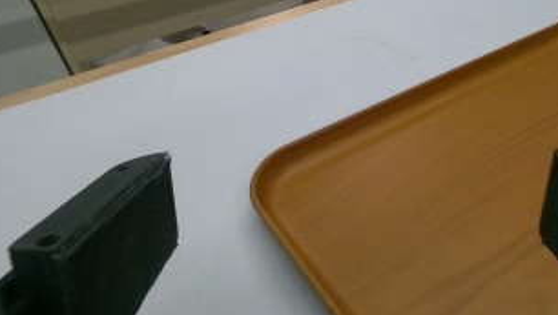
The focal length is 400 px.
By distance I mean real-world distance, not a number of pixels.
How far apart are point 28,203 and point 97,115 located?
0.309ft

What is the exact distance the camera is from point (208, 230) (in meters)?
0.20

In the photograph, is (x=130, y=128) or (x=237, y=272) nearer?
(x=237, y=272)

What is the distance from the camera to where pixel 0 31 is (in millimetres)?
1136

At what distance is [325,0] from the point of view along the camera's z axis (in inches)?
20.40

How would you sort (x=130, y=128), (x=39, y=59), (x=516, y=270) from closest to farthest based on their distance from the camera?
(x=516, y=270)
(x=130, y=128)
(x=39, y=59)

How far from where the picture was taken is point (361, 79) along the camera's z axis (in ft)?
0.95

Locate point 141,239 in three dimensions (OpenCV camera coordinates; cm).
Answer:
(-2.7, 1.6, 8.2)

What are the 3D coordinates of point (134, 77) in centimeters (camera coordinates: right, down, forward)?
(-12.7, -7.1, 36.1)

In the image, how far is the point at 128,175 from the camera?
8.4cm

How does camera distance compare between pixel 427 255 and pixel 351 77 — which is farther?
pixel 351 77

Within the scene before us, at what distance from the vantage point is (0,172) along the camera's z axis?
0.890 ft

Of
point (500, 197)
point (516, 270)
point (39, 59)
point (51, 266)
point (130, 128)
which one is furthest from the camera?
point (39, 59)

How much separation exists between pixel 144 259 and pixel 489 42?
0.32 m

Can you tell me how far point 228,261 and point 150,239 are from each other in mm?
97

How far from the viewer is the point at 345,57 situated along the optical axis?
32.4 cm

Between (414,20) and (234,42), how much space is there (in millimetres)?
177

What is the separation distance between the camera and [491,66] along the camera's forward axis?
10.19 inches

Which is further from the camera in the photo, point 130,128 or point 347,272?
point 130,128

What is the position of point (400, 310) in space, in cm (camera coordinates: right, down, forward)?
(4.4, 5.5, 14.1)

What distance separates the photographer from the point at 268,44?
0.37 m

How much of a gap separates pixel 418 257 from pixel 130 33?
1.36m

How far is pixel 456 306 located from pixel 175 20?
4.559 feet
